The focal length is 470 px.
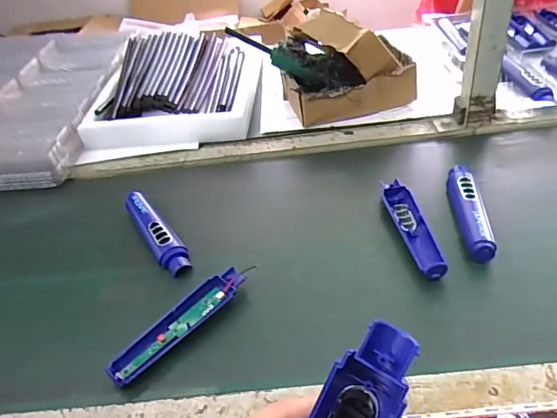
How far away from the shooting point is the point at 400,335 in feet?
0.801

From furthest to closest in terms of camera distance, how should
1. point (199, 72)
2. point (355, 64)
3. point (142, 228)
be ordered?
1. point (199, 72)
2. point (355, 64)
3. point (142, 228)

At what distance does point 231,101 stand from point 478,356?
22.55 inches

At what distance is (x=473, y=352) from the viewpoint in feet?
1.583

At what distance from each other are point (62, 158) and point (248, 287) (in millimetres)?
415

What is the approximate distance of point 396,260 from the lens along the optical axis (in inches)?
23.34

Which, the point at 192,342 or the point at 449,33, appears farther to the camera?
the point at 449,33

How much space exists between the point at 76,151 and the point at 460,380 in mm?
678

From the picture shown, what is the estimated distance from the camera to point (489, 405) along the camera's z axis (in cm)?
40.8

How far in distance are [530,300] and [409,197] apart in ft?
0.690

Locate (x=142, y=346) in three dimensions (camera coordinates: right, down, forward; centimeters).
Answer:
(-14.4, 14.5, 49.9)

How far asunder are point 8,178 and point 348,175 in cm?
55.7

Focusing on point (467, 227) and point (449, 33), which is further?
point (449, 33)

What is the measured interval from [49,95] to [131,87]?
0.190 m

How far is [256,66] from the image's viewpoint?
100.4 cm

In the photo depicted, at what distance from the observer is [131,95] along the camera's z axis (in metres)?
0.875

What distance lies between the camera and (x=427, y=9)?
1286 millimetres

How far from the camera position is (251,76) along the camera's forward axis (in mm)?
961

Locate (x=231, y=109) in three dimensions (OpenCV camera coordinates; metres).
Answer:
(-0.079, -0.169, 0.802)

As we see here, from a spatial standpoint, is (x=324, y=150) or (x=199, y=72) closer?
(x=324, y=150)

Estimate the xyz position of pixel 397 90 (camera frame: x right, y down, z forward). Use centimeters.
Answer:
(19.8, -19.6, 78.4)

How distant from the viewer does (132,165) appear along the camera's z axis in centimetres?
78.4

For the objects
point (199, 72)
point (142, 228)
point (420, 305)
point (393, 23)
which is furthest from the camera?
point (393, 23)
